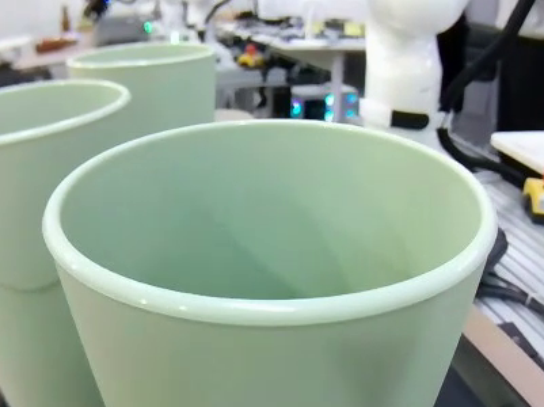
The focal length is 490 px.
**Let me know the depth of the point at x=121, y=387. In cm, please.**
Roughly 7.0 cm from the viewpoint.

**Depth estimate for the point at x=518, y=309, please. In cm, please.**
55.5 cm from the camera.

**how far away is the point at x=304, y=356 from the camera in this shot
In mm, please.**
Close to 58 mm.

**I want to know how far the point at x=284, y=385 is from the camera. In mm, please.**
Close to 61 mm.

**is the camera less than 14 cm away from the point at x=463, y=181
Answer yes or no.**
Yes.

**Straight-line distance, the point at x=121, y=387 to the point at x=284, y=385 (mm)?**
They're about 27 mm apart.

